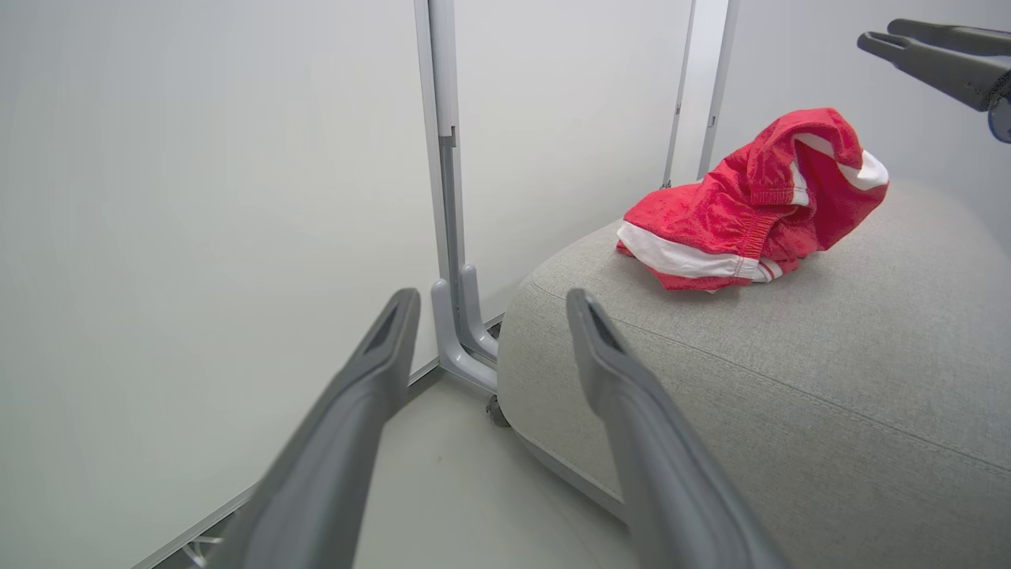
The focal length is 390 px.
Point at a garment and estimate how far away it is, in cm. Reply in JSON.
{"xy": [721, 231], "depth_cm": 36.7}
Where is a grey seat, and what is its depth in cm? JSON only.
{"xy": [833, 368], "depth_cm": 30.2}
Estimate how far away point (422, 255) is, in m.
0.66
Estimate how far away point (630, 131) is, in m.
1.15
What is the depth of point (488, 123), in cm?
69.3
